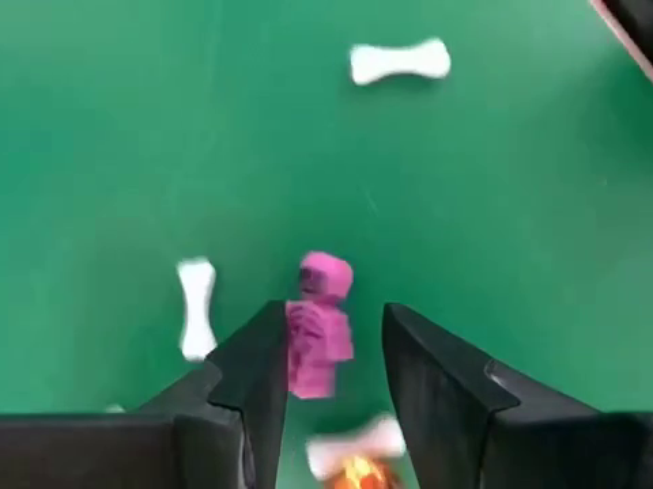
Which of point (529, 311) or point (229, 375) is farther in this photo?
point (529, 311)

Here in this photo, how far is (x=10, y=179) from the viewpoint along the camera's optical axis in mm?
113

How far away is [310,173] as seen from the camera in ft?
0.386

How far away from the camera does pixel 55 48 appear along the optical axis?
0.115 m

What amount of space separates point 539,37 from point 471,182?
0.144 feet

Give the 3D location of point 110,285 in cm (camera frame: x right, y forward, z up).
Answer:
(-5.8, 11.3, -1.1)

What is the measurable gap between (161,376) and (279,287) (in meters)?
0.039

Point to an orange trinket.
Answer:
[358, 472]

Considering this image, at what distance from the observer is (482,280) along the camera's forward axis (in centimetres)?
11.9

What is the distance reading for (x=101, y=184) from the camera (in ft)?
0.374

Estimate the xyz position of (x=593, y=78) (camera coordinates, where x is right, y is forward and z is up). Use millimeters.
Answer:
(71, 123, 45)

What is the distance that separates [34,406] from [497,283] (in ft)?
0.417

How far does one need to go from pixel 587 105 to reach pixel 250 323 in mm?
106

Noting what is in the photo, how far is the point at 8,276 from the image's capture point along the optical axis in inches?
4.40

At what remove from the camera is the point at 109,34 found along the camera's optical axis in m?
0.116

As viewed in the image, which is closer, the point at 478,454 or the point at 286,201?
the point at 478,454

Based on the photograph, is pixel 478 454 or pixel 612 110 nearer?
pixel 478 454

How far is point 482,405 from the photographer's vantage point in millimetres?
62
